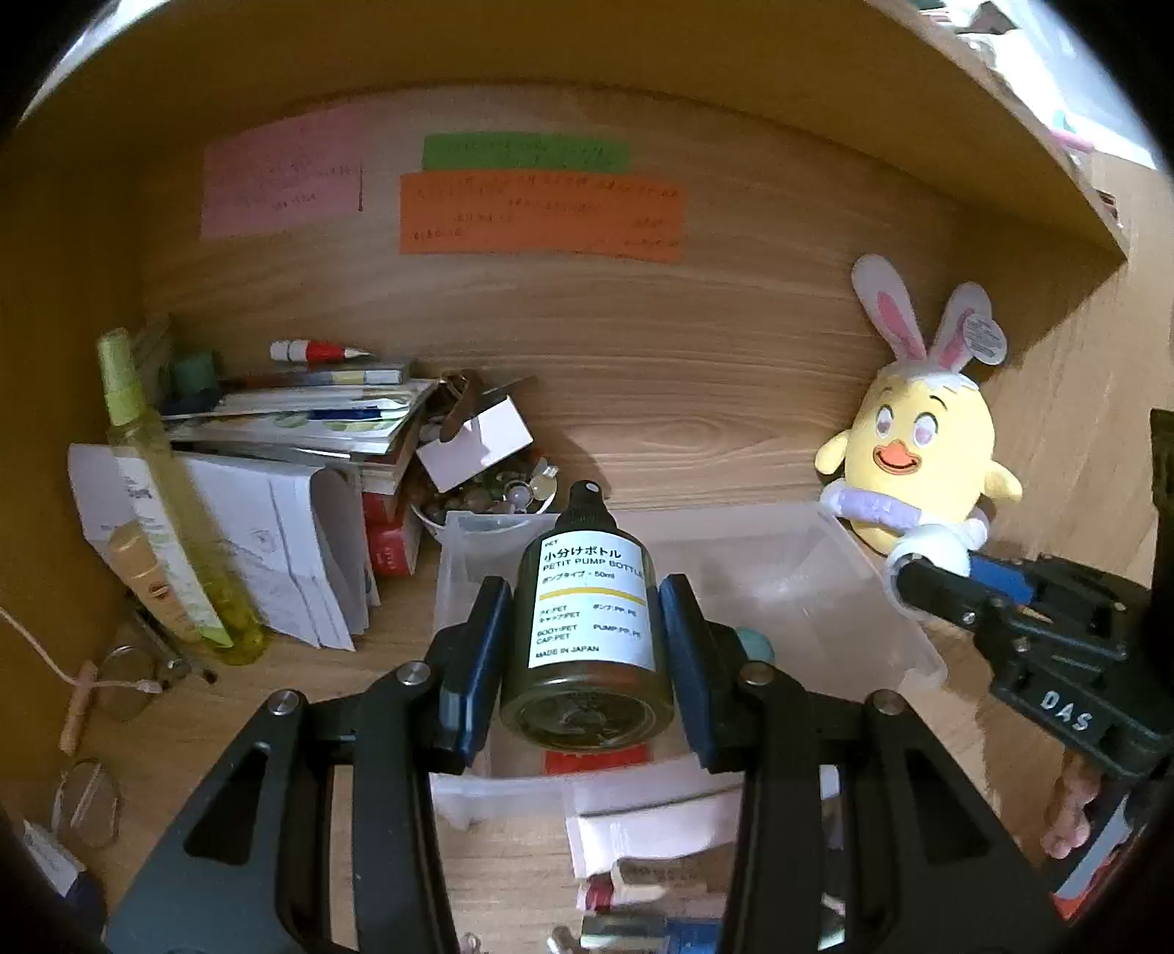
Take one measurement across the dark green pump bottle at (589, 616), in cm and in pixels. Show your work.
Real span: about 3.5 cm
Opposite edges: (514, 627), (659, 607)
Apparent span = sqrt((659 - 514)^2 + (627 - 607)^2) = 146 px
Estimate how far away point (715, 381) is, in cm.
37.3
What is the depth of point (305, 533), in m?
0.192
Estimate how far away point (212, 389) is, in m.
0.248
